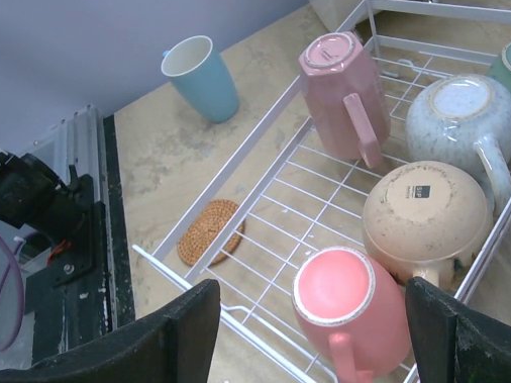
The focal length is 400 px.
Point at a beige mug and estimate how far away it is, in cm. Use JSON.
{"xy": [427, 221], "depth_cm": 27.6}
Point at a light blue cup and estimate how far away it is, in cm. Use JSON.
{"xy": [194, 68], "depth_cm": 53.2}
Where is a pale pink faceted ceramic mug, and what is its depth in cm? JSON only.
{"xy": [346, 298], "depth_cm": 25.3}
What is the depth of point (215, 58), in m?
0.552
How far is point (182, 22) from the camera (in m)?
0.696
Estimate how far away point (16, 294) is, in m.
0.572
